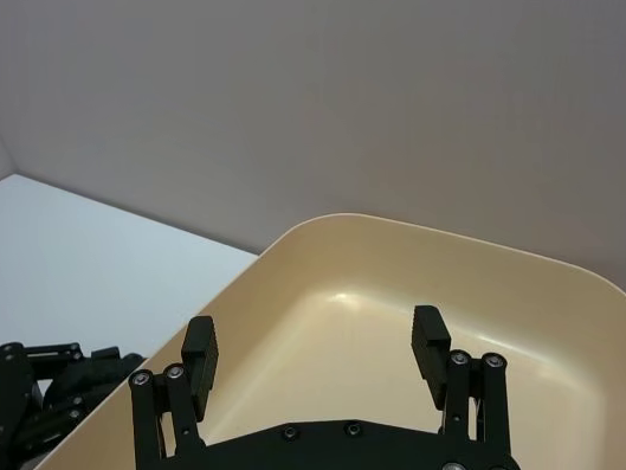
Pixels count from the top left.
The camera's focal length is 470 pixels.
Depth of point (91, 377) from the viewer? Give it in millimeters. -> 307 mm.
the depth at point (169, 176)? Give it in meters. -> 0.495 m.
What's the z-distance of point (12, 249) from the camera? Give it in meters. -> 0.542 m.
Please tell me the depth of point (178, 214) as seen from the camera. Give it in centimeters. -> 53.1 cm.
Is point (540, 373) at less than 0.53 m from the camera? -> Yes.
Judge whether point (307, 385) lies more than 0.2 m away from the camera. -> Yes.
